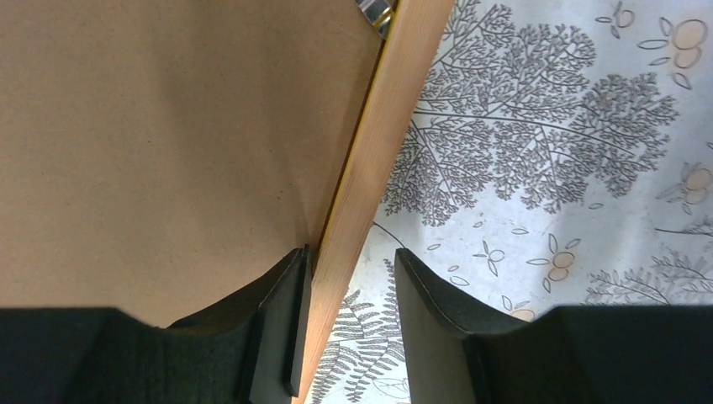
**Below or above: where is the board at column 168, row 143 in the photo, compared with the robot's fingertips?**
Above.

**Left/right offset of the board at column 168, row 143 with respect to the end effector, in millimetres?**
Left by 67 mm.

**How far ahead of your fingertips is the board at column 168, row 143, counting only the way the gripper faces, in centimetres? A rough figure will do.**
2 cm.

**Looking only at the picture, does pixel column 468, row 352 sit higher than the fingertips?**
No.

